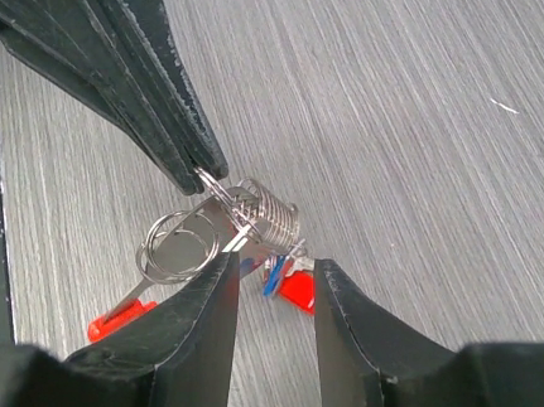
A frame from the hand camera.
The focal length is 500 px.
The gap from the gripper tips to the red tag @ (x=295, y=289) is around 0.166 m.
